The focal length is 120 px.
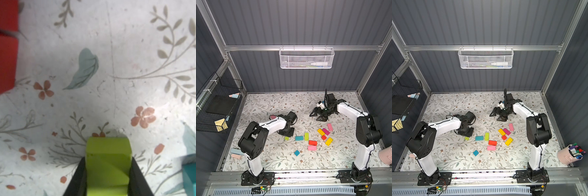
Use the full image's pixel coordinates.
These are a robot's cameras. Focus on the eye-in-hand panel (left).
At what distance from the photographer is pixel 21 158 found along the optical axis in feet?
0.330

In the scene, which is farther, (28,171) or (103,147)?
(28,171)

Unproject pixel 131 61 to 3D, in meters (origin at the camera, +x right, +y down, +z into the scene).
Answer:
(0.020, -0.020, 0.069)

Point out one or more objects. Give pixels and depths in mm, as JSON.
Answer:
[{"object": "lime block", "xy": [108, 147], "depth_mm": 80}]

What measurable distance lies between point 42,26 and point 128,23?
47mm

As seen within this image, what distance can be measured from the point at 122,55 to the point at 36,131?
0.254 ft

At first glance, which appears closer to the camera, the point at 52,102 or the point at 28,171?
the point at 52,102

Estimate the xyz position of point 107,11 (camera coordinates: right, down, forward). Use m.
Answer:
(0.005, -0.042, 0.062)

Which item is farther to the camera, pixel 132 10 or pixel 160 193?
pixel 160 193

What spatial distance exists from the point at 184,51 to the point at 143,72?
0.081 feet

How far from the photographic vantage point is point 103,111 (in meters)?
0.082

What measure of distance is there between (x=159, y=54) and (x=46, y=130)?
88 millimetres

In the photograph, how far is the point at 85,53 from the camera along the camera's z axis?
0.228ft

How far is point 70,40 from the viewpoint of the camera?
0.068 metres

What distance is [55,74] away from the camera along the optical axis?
7.5cm

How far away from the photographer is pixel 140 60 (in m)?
0.068

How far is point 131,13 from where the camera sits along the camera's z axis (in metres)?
0.061

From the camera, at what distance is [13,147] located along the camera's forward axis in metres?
0.097
